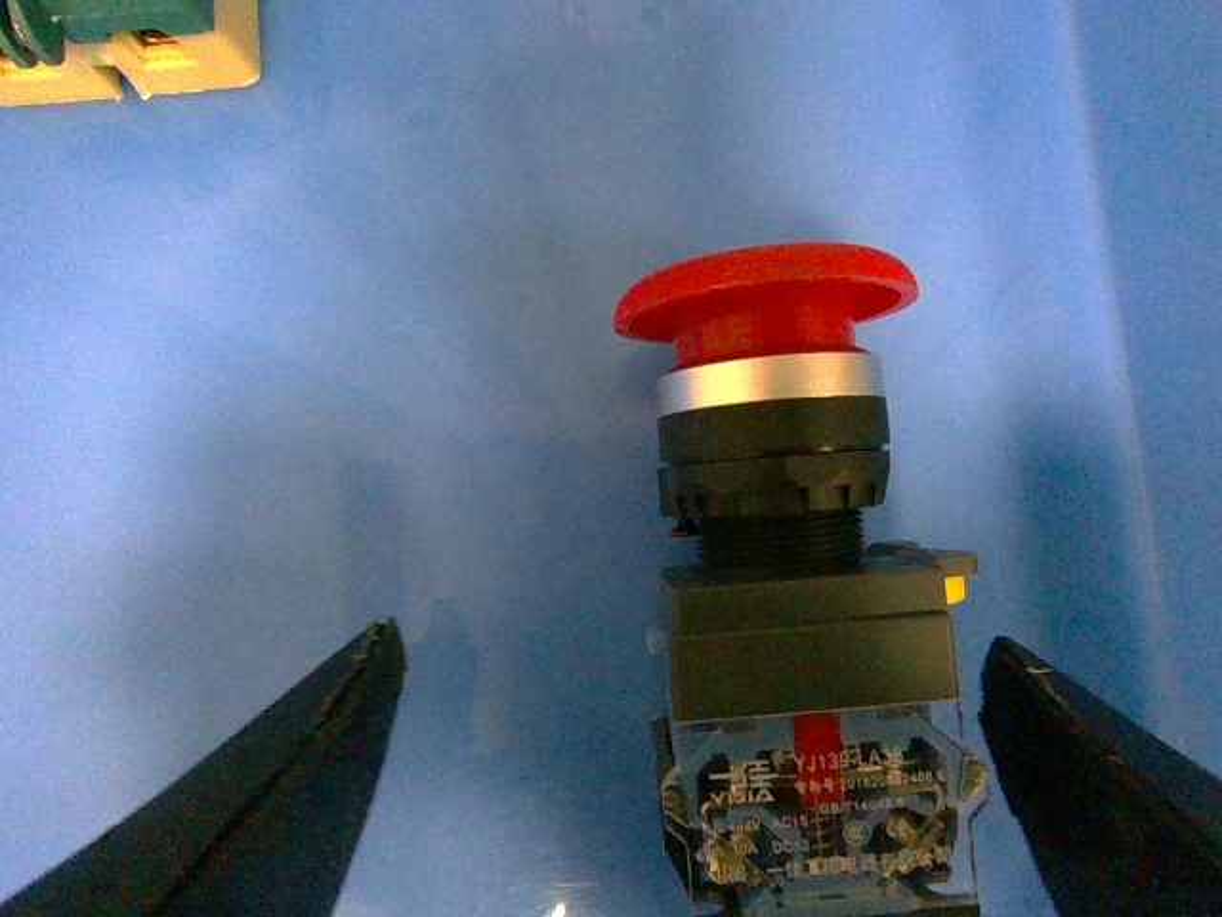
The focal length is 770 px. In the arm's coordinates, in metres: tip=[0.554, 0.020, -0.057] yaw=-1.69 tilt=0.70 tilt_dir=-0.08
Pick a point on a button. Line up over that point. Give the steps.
Button: pixel (783, 575)
Where the gripper would land: (677, 630)
Offset right in the picture ≈ 0.010 m
Offset up in the picture ≈ 0.006 m
Picture right, in the arm's axes = (cos(yaw), sin(yaw)) = (cos(-1.69), sin(-1.69)) = (-0.119, -0.993)
Picture up, in the arm's axes = (-sin(yaw), cos(yaw)) = (0.993, -0.119)
Move = offset right × picture right + offset up × picture up = 0.010 × (-0.119, -0.993) + 0.006 × (0.993, -0.119) = (0.005, -0.011) m
Goal = tip + move = (0.554, 0.020) + (0.005, -0.011) = (0.559, 0.009) m
Distance to move = √(0.005² + (-0.011)²) = 0.012 m
Lined up before moving (within 0.02 m)? 0.012 < 0.02, so yes
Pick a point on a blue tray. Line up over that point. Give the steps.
Blue tray: pixel (384, 383)
Where the gripper would land: (677, 630)
Offset right in the picture ≈ -0.045 m
Offset up in the picture ≈ 0.036 m
Picture right, in the arm's axes = (cos(yaw), sin(yaw)) = (cos(-1.69), sin(-1.69)) = (-0.119, -0.993)
Picture up, in the arm's axes = (-sin(yaw), cos(yaw)) = (0.993, -0.119)
Move = offset right × picture right + offset up × picture up = -0.045 × (-0.119, -0.993) + 0.036 × (0.993, -0.119) = (0.041, 0.040) m
Goal = tip + move = (0.554, 0.020) + (0.041, 0.040) = (0.595, 0.060) m
Distance to move = √(0.041² + 0.040²) = 0.057 m
Lined up before moving (within 0.02 m)? 0.057 ≥ 0.02, so no
